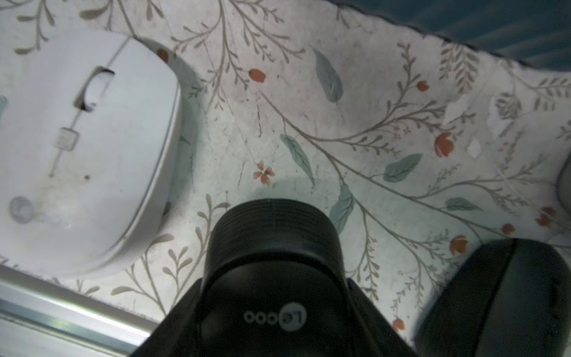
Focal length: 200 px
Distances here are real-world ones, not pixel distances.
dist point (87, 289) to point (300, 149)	13.1 cm
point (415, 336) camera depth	12.3 cm
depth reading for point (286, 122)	10.2 cm
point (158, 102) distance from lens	7.9 cm
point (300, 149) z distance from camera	10.5 cm
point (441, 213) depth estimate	11.5 cm
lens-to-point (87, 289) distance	10.4 cm
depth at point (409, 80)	10.5 cm
